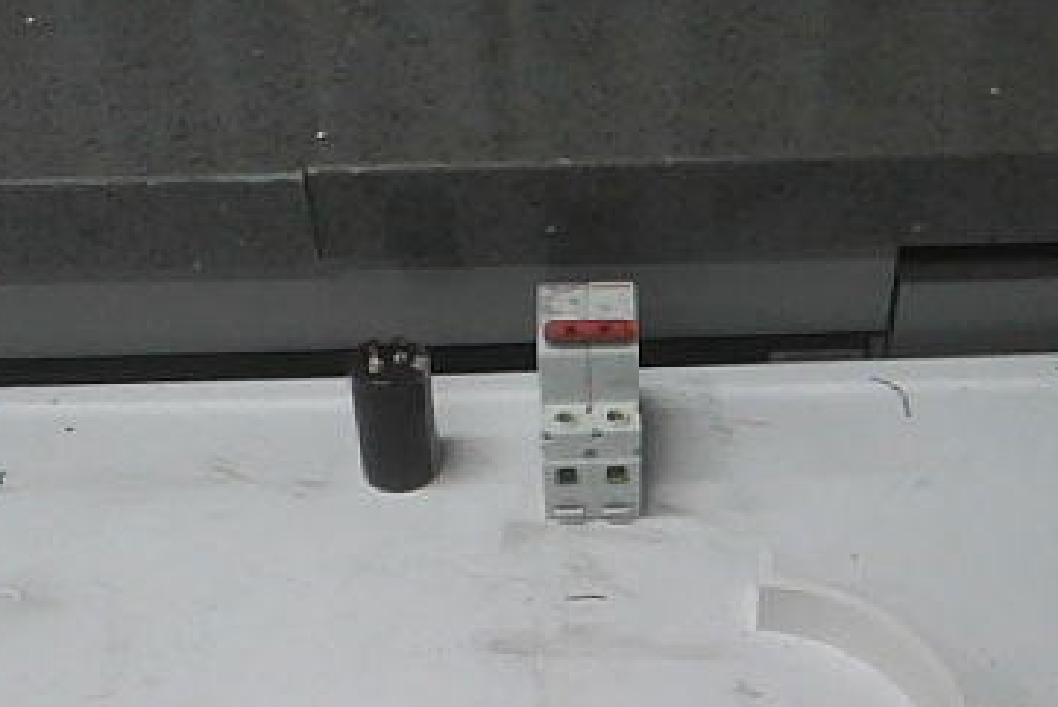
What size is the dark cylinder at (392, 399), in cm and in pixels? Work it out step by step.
Actual span ≈ 5.7 cm
Edges: (387, 340), (400, 492)
Apparent span = √((400 - 387)² + (492 - 340)²) = 153 px
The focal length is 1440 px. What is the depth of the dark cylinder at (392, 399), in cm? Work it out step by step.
Depth = focal length · actual span / apparent span = 1440 · 5.7 / 153 = 53.6 cm
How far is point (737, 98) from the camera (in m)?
0.560
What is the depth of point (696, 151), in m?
0.530
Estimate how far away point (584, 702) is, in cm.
45.9
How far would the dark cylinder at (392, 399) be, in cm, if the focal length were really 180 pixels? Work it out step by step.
Depth = focal length · actual span / apparent span = 180 · 5.7 / 153 = 6.7 cm
